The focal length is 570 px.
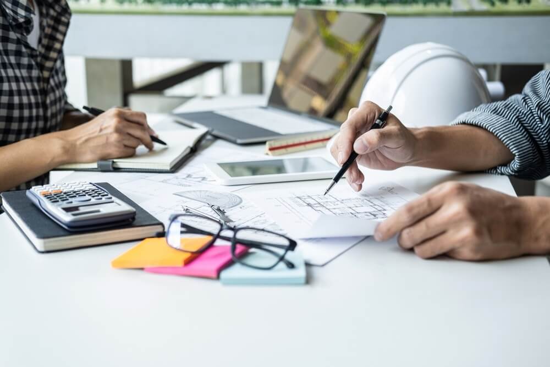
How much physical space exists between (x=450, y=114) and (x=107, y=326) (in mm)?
898

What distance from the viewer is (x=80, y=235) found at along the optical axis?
70 centimetres

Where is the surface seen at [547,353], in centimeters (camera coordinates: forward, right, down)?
(50, 24, 15)

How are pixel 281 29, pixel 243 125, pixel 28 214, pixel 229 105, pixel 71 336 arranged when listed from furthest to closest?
1. pixel 281 29
2. pixel 229 105
3. pixel 243 125
4. pixel 28 214
5. pixel 71 336

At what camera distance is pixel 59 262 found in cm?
67

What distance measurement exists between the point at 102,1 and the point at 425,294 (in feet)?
6.79

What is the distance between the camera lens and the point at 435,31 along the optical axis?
208 centimetres

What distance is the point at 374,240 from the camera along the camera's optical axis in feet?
2.39

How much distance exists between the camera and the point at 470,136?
1.04 metres

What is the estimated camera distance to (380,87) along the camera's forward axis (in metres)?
1.25

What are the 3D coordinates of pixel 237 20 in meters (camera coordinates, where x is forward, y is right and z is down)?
(2.16, -0.14, -0.62)

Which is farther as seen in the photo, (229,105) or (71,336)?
(229,105)

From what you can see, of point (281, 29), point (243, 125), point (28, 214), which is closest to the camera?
point (28, 214)

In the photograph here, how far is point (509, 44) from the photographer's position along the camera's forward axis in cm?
206

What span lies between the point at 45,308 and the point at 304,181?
51cm

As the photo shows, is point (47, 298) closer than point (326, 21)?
Yes

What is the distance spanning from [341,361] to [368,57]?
103 cm

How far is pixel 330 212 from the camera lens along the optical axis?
31.6 inches

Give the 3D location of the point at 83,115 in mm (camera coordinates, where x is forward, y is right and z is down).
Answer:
(1503, -506, -180)

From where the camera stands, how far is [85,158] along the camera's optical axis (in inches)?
42.4

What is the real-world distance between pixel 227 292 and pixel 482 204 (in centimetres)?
32

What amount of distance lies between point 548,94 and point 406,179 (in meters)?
0.32

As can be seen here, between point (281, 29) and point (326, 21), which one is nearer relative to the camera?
point (326, 21)
